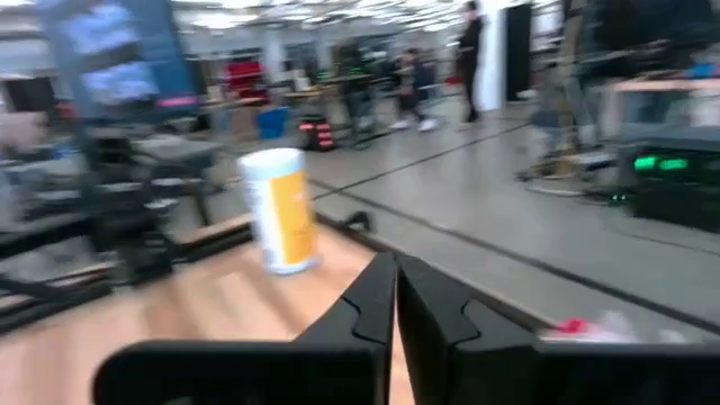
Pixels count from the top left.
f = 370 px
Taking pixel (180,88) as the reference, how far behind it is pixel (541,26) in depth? ~4.06 m
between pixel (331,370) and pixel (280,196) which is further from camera pixel (280,196)
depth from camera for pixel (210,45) ~4.97 m
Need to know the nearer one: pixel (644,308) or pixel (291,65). pixel (644,308)
